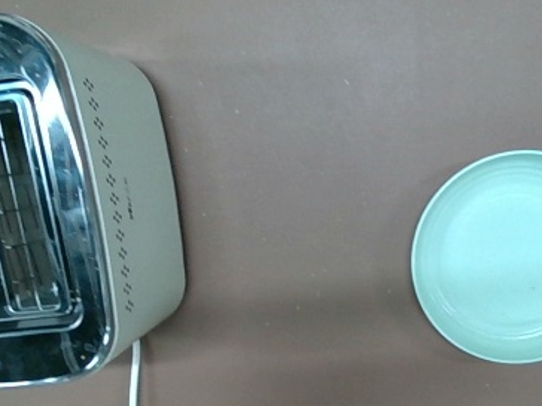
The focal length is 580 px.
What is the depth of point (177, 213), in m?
0.559
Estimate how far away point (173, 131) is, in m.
0.544
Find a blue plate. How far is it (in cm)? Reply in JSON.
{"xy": [521, 241], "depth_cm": 54.3}
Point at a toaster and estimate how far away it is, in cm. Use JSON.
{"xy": [18, 170], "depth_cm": 41.1}
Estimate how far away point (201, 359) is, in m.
0.589
